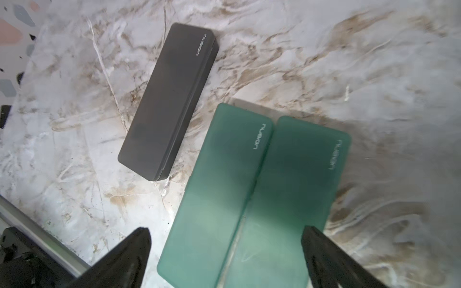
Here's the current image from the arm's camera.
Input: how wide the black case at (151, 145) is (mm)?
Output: Approx. 74 millimetres.
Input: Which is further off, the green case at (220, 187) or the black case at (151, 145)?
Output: The black case.
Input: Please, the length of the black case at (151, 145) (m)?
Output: Approx. 0.197 metres.
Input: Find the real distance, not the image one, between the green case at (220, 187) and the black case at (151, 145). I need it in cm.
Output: Approx. 10.5 centimetres.
